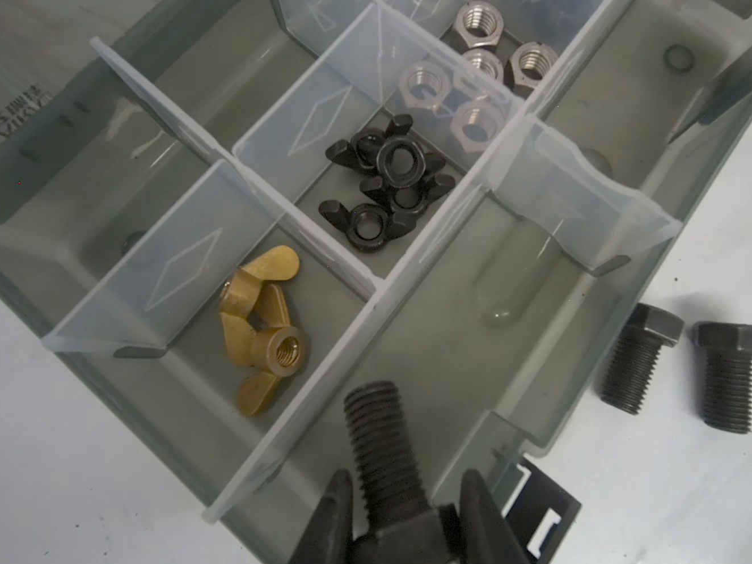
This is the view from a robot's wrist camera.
1. If I pad the canvas so the grey organizer box at pixel (135,164) ends up centred, which side needs no padding, right or left?
Right.
2. A vertical line starts at the photo's centre and slides sideways. To cross the black bolt at pixel (653,327) before reaching a side edge, which way should it slide, right or left?
Right.
3. Suppose the black bolt at pixel (653,327) is slid to the left in the camera's view while the gripper stays still. Relative to the gripper, is the black bolt at pixel (653,327) moving toward it or away from it?
Toward it.
